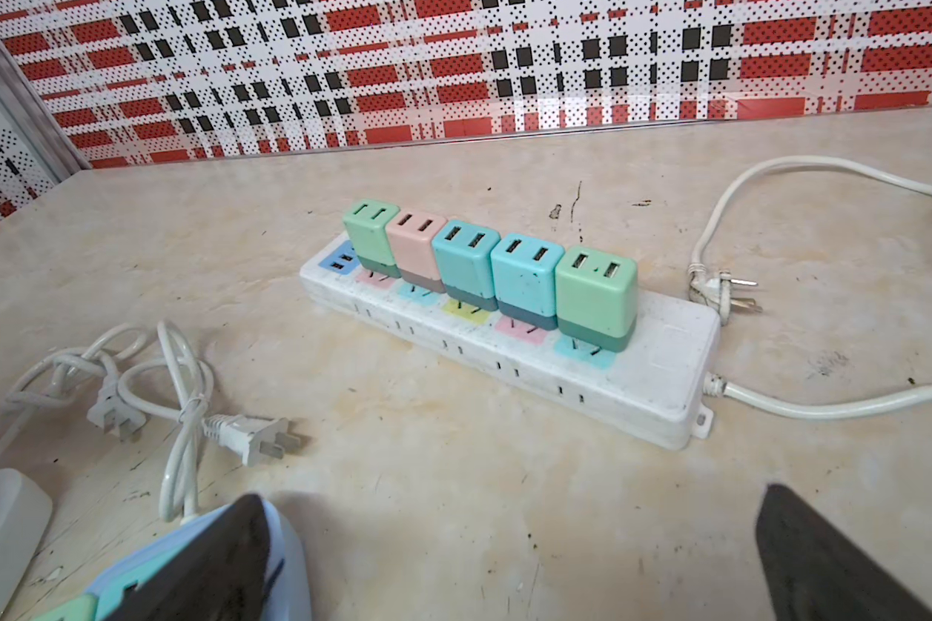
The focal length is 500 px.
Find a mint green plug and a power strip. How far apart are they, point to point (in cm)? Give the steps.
Mint green plug: pixel (594, 276), depth ≈ 26.0 cm
Power strip: pixel (638, 387), depth ≈ 25.9 cm
Offset in the image plane ≈ 5.9 cm
Depth offset = 26.0 - 25.9 = 0.1 cm
Distance = sqrt(offset in the image plane^2 + depth offset^2) = sqrt(5.9^2 + 0.1^2) = 5.9 cm
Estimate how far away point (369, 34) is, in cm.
61.5
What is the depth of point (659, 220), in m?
0.417
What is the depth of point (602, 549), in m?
0.232
